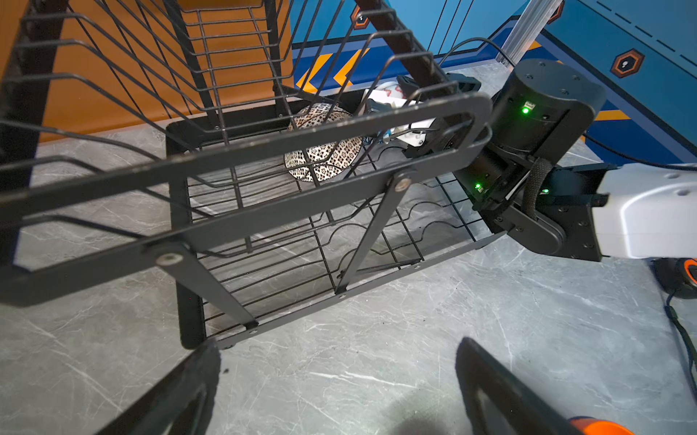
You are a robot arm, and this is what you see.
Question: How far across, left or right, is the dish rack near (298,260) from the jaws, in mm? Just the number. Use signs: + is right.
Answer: -53

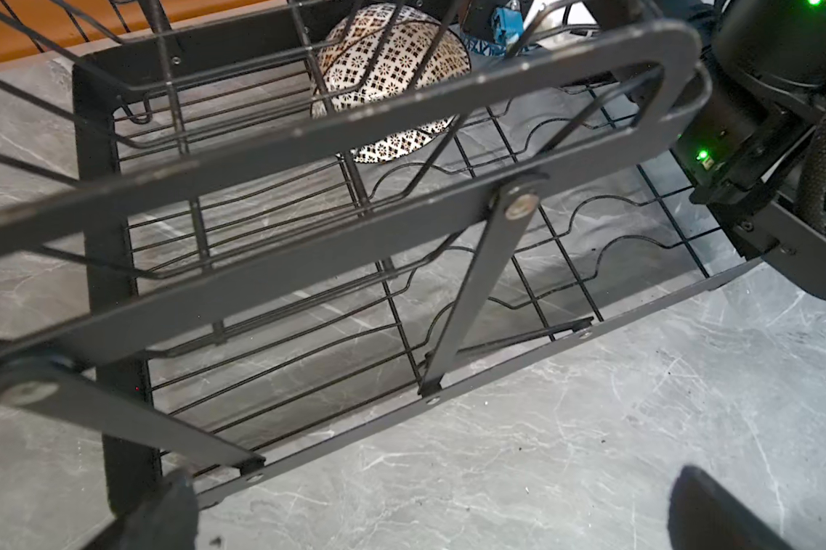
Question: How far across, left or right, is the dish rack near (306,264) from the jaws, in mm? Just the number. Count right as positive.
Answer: -24

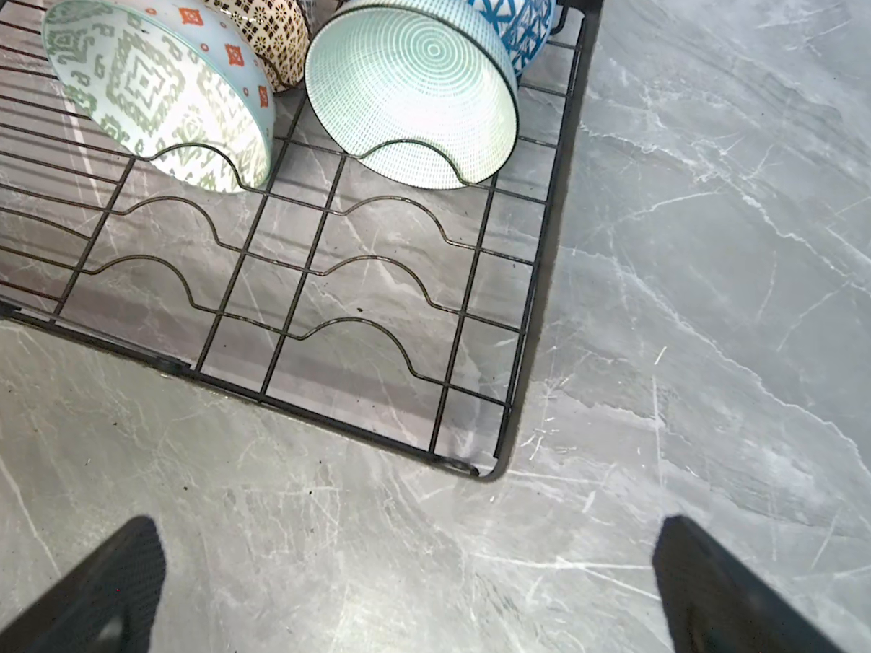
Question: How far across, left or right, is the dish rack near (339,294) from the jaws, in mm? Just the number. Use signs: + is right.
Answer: -42

